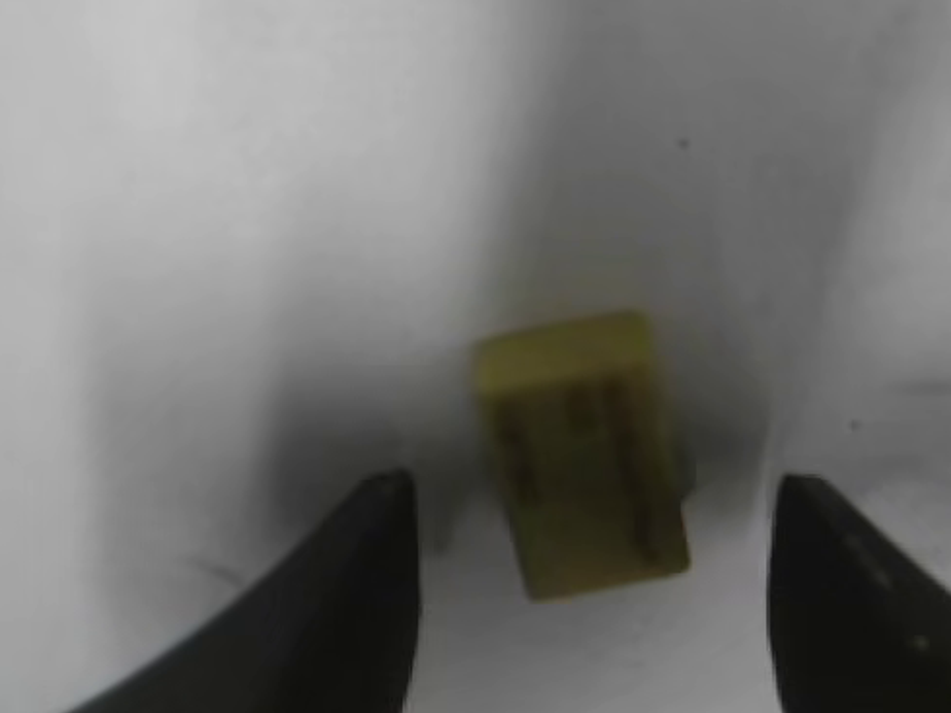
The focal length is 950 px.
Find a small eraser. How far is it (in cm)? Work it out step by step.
Position in the image: (584, 457)
Edges: (556, 322), (614, 588)
Apparent size = sqrt((614 - 556)^2 + (588 - 322)^2) = 272 px
True size: about 3.5 cm
Depth = focal length * true size / apparent size = 950 * 3.5 / 272 = 12.2 cm
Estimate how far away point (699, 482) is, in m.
0.131
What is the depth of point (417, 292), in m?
0.116
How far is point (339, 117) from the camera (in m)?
0.106
